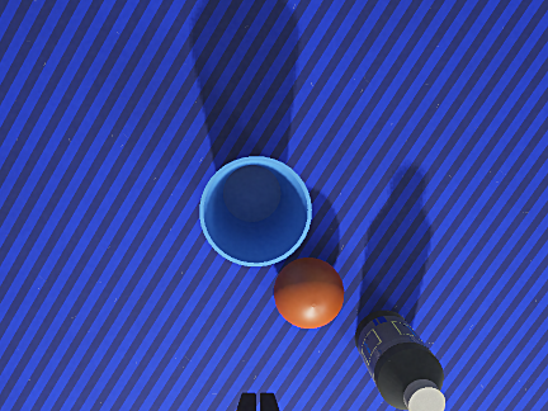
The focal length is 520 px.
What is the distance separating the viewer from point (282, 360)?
0.538 m

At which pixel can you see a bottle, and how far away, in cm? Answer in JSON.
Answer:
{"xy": [401, 364], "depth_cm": 44.0}

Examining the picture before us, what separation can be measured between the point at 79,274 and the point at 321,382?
0.895 ft

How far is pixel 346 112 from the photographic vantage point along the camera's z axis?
497 millimetres

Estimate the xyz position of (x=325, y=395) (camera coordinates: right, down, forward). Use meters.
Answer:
(0.055, 0.201, 0.548)

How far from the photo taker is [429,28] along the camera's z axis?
48.8 cm

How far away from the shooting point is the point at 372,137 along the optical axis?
503 mm

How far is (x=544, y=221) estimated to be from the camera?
20.90 inches

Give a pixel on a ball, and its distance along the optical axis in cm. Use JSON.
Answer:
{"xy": [308, 293], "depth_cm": 45.8}

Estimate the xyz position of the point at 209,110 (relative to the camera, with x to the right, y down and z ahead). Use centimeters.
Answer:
(-6.0, -8.9, 48.7)

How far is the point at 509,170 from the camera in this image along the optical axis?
20.42 inches

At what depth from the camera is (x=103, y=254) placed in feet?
1.653

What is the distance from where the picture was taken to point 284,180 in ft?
1.517

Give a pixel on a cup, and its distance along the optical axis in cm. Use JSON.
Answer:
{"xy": [255, 211], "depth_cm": 50.3}
